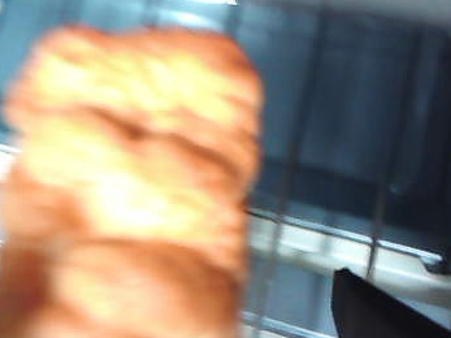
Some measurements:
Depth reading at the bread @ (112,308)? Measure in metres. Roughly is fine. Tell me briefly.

0.11 m, roughly.

